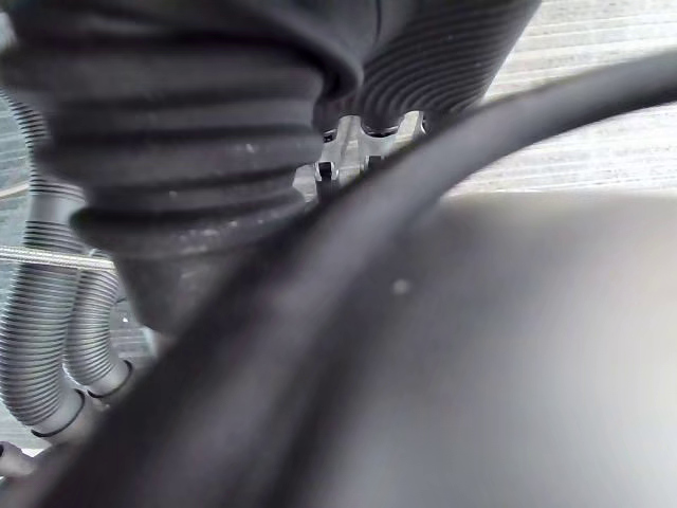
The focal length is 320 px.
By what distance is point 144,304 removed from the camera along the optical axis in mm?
67

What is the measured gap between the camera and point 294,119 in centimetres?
6.7

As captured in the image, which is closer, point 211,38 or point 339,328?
point 211,38

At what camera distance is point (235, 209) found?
0.065m

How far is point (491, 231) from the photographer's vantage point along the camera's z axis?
9.6 centimetres

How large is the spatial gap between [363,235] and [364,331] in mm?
24

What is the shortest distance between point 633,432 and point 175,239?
0.114 meters

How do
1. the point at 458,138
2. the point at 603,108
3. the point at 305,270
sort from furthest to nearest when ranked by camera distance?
the point at 603,108, the point at 458,138, the point at 305,270

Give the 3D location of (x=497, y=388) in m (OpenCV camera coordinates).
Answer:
(0.039, 0.029, 0.075)

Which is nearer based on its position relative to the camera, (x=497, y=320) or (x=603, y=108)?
(x=497, y=320)

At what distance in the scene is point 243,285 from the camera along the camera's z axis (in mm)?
67

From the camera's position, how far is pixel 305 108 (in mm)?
67

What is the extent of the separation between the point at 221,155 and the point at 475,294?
0.070m

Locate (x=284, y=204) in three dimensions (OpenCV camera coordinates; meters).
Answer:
(-0.010, -0.014, 0.072)

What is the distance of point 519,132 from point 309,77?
86mm

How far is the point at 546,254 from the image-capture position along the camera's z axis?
9.5cm

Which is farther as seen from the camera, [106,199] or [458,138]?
[458,138]

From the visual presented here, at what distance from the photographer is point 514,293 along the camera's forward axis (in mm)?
87

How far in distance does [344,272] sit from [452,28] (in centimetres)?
15.9

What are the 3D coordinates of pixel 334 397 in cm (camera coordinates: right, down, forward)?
(0.1, 2.7, 6.7)

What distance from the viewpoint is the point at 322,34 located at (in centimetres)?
5.9

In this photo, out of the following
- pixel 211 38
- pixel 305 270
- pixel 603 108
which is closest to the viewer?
pixel 211 38
